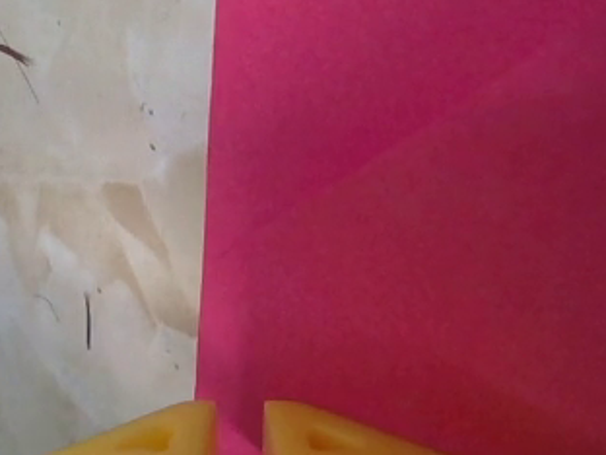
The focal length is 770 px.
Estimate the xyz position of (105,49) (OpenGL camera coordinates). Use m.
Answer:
(-0.026, 0.024, -0.098)

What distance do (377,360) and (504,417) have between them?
0.01 m

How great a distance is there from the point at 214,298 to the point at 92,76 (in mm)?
35

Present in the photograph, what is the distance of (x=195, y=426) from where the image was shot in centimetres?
8.3

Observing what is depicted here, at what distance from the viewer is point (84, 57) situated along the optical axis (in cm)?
10.2

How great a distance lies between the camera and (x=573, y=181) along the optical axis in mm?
63

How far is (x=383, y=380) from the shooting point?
0.08m

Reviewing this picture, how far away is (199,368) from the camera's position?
101 mm

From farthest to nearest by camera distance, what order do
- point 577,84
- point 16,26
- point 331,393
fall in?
point 16,26 > point 331,393 > point 577,84

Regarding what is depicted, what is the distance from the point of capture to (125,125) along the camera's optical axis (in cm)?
10.0

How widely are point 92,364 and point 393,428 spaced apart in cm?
5.8

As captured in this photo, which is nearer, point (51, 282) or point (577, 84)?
point (577, 84)

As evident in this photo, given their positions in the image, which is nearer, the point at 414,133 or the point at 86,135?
the point at 414,133

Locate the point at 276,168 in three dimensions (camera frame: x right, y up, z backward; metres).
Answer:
(-0.003, 0.007, -0.083)

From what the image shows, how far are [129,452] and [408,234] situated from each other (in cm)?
3.5

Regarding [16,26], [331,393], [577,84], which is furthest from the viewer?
[16,26]

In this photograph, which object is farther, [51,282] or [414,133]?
[51,282]

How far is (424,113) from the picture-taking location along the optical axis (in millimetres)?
70

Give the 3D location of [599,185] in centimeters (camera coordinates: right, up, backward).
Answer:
(2.3, 0.3, -6.2)

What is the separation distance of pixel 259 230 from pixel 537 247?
32 millimetres

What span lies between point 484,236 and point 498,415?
1.7cm

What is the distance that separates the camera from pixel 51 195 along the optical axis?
0.382 ft

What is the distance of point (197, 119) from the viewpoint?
90mm
